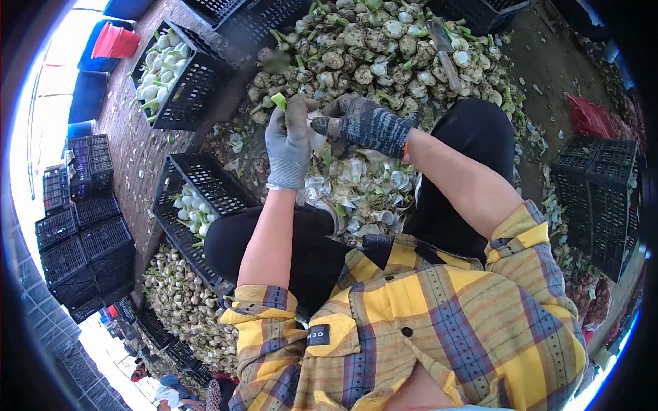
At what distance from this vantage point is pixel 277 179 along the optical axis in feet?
0.89

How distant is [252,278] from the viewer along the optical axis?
10.73 inches

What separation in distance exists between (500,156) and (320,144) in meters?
0.25

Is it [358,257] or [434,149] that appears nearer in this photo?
[434,149]

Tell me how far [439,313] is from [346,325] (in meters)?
0.10

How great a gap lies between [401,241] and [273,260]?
9.59 inches

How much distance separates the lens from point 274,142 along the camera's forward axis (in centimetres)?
25.8

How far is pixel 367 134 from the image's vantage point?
235mm

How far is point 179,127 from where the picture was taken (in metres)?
0.65

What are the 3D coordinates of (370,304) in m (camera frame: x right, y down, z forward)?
(0.050, 0.129, 0.246)

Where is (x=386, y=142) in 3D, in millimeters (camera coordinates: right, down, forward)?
(66, -72, 237)

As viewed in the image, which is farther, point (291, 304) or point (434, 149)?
point (291, 304)

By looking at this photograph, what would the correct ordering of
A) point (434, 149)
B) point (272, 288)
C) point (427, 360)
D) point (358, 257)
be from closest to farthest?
point (427, 360) < point (434, 149) < point (272, 288) < point (358, 257)

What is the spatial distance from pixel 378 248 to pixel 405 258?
183 millimetres

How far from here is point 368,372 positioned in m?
0.16

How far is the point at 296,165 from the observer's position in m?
0.26

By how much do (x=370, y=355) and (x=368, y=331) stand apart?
0.03m

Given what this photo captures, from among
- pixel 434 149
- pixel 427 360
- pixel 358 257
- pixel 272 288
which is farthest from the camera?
pixel 358 257

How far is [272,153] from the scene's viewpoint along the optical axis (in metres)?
0.26

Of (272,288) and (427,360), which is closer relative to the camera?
(427,360)

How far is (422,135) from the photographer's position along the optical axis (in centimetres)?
22.6

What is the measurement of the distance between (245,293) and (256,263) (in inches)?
1.79

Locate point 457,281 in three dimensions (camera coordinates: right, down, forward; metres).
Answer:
(0.139, 0.086, 0.191)
